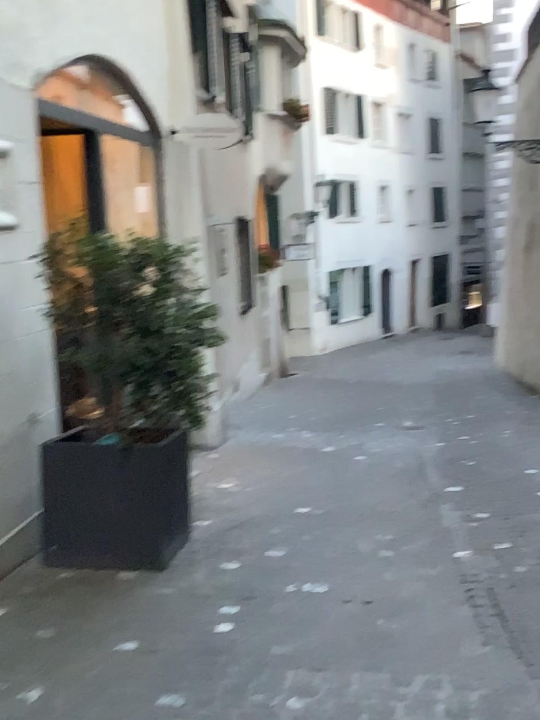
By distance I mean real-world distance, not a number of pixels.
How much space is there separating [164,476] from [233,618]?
95 cm

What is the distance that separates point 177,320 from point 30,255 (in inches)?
33.8

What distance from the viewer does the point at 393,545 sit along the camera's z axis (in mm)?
4691

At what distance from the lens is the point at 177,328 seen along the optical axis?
4.45m

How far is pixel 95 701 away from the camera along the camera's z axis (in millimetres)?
2985

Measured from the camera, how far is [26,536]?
4539mm

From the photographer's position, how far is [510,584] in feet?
13.3

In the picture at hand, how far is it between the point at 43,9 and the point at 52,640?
322cm

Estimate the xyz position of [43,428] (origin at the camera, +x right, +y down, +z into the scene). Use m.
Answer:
(-1.17, 0.35, 4.75)

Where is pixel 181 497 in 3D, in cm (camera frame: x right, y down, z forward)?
(-44, 69, 460)

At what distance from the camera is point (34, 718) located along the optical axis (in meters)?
2.86

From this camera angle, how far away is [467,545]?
4.64 metres

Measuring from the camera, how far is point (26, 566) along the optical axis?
4411mm

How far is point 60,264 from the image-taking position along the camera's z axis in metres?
4.53

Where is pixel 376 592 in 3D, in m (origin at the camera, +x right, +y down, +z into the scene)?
(0.47, 1.03, 4.03)
